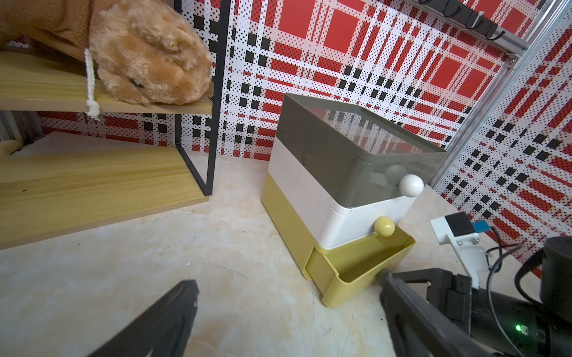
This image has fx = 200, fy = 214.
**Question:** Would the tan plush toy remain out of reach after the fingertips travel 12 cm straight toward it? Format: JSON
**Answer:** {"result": true}

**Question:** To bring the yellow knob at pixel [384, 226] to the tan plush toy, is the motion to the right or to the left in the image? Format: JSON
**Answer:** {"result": "left"}

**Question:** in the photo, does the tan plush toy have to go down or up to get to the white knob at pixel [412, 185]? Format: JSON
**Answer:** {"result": "down"}

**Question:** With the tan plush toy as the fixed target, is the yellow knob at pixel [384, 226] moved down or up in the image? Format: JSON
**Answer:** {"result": "up"}

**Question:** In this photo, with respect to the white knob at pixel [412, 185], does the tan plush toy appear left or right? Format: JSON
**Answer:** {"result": "left"}

